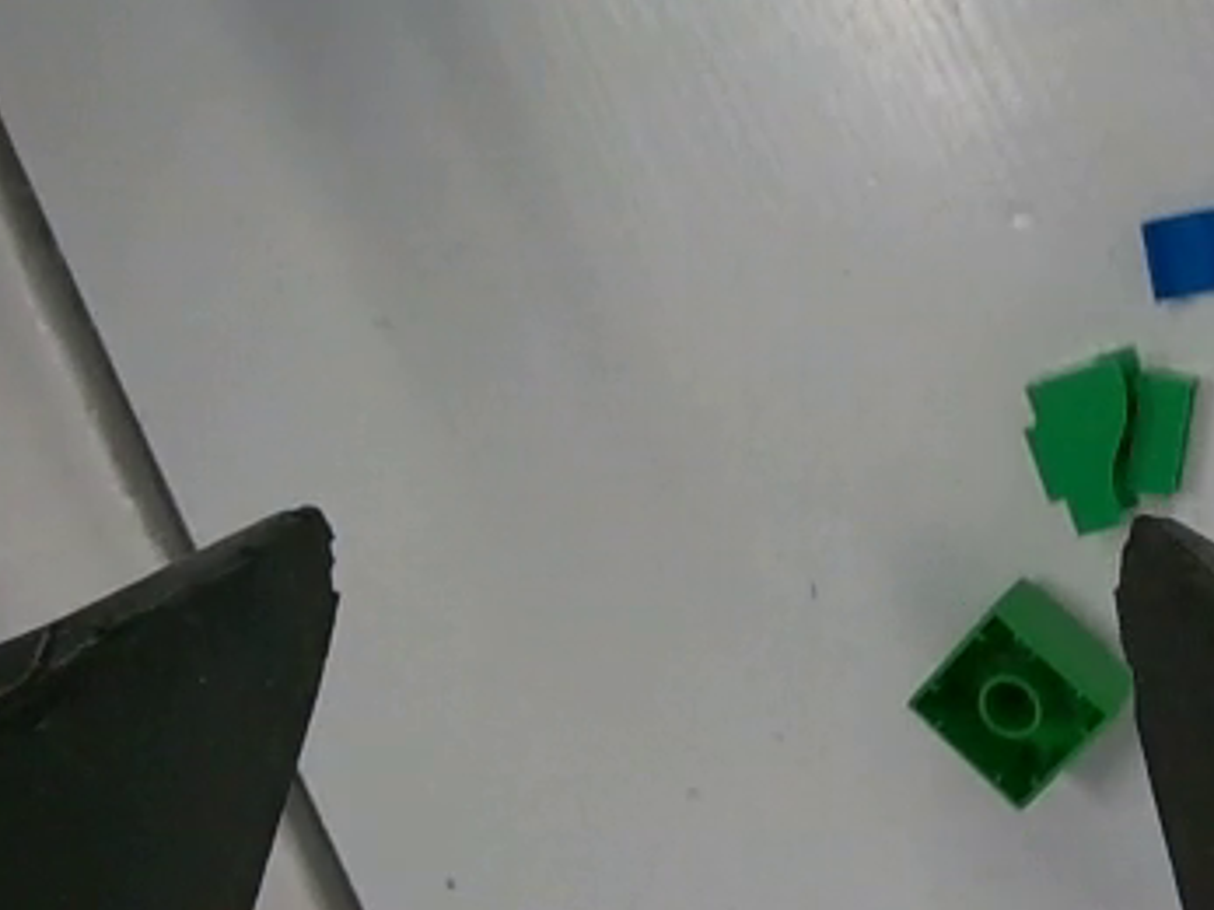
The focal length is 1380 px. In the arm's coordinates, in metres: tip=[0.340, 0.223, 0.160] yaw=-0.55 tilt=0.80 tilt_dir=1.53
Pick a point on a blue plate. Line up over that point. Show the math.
Blue plate: at (1198, 257)
Going straight down, the gripper lands at: (1085, 337)
Offset right in the image ≈ 0.022 m
Offset up in the image ≈ 0.018 m
Image right, in the arm's axes = (cos(yaw), sin(yaw)) = (cos(-0.55), sin(-0.55)) = (0.853, -0.523)
Image up, in the arm's axes = (-sin(yaw), cos(yaw)) = (0.523, 0.853)
Move = offset right × image right + offset up × image up = 0.022 × (0.853, -0.523) + 0.018 × (0.523, 0.853) = (0.028, 0.004) m
New position = tip + move = (0.340, 0.223) + (0.028, 0.004) = (0.368, 0.227) m
Distance to move = √(0.028² + 0.004²) = 0.028 m
Lined up before moving (within 0.02 m)? 0.028 ≥ 0.02, so no
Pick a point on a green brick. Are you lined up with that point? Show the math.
Green brick: at (1023, 691)
Going straight down, the gripper lands at: (1085, 337)
Offset right in the image ≈ -0.006 m
Offset up in the image ≈ -0.072 m
Image right, in the arm's axes = (cos(yaw), sin(yaw)) = (cos(-0.55), sin(-0.55)) = (0.853, -0.523)
Image up, in the arm's axes = (-sin(yaw), cos(yaw)) = (0.523, 0.853)
Move = offset right × image right + offset up × image up = -0.006 × (0.853, -0.523) + (-0.072) × (0.523, 0.853) = (-0.043, -0.058) m
New position = tip + move = (0.340, 0.223) + (-0.043, -0.058) = (0.297, 0.165) m
Distance to move = √((-0.043)² + (-0.058)²) = 0.072 m
Lined up (within 0.02 m)? 0.072 ≥ 0.02, so no
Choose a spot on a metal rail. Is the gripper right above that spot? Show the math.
Metal rail: at (47, 292)
Going straight down, the gripper lands at: (1085, 337)
Offset right in the image ≈ -0.327 m
Offset up in the image ≈ -0.010 m, ignoring height (the point only appears above the landing spot because of the viewpoint)
Image right, in the arm's axes = (cos(yaw), sin(yaw)) = (cos(-0.55), sin(-0.55)) = (0.853, -0.523)
Image up, in the arm's axes = (-sin(yaw), cos(yaw)) = (0.523, 0.853)
Move = offset right × image right + offset up × image up = -0.327 × (0.853, -0.523) + (-0.010) × (0.523, 0.853) = (-0.284, 0.162) m
New position = tip + move = (0.340, 0.223) + (-0.284, 0.162) = (0.056, 0.385) m
Distance to move = √((-0.284)² + 0.162²) = 0.327 m
Lined up (within 0.02 m)? 0.327 ≥ 0.02, so no
